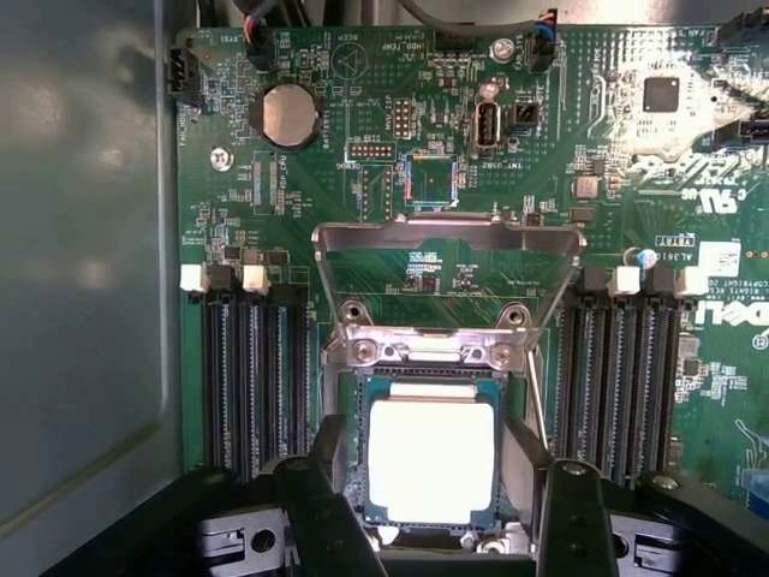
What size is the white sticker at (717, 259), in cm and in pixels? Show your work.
Physical size ≈ 1.3 cm
Edges: (698, 259), (739, 259)
Size in the image = 739 - 698 = 41 px
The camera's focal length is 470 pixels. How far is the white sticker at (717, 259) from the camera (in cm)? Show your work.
Depth = focal length × physical size / size in the image = 470 × 1.3 / 41 = 14.9 cm
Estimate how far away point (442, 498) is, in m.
0.161
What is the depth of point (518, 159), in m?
0.156
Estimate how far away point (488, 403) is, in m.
0.158
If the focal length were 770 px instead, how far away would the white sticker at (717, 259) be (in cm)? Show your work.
Depth = focal length × physical size / size in the image = 770 × 1.3 / 41 = 24.4 cm
